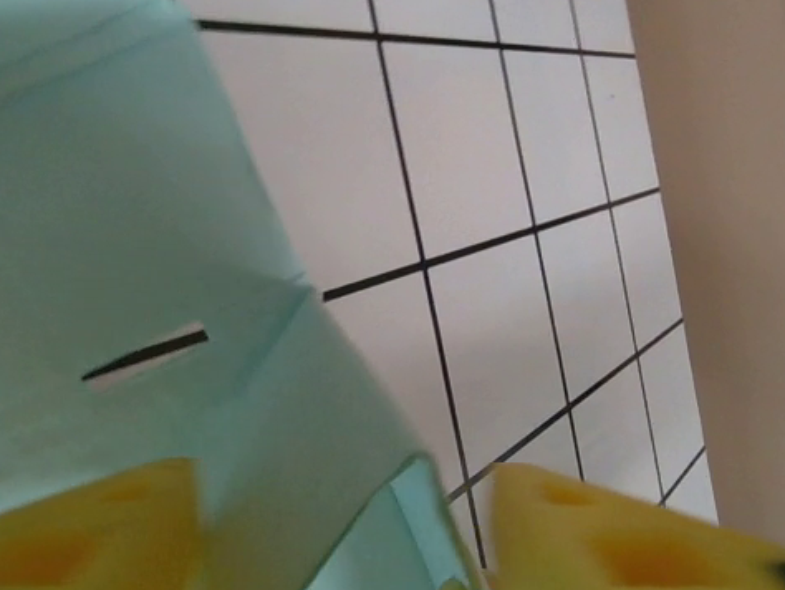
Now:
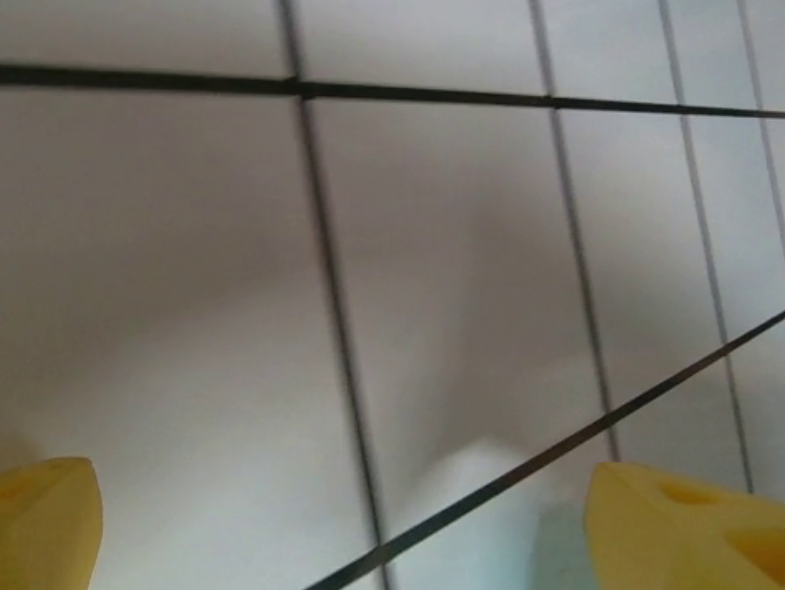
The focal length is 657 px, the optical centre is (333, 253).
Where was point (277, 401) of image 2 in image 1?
out of view
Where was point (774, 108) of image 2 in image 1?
[408, 31]
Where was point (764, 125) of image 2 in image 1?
[382, 50]
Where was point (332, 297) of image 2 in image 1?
out of view
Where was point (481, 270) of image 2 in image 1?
out of view
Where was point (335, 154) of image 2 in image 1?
out of view
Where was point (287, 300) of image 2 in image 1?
out of view
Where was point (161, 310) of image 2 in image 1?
out of view
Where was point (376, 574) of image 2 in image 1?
out of view
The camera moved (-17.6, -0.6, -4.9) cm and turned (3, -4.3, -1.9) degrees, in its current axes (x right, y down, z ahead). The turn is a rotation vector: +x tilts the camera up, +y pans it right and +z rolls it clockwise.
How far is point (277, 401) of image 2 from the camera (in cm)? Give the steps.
In image 1: out of view, so can't triangulate
Depth by eye: about 12.6 cm
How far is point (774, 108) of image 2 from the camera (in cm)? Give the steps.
In image 1: (408, 31)
Lens distortion: small
With the camera's turn undone = (408, 31) rotated by (-3, 4.3, 1.9) degrees = (464, 70)
Shift in x = 464 - 774 = -310 px
Pixels from centre = 464 - 333 = 131 px
Depth = (focal length * move right - pixels from centre * move ahead) / shift = (657 * (-17.6) - 131 * (-4.9)) / (-310) = (-11563.2 - (-641.9)) / (-310) = -10921.3 / (-310) = 35.2 cm
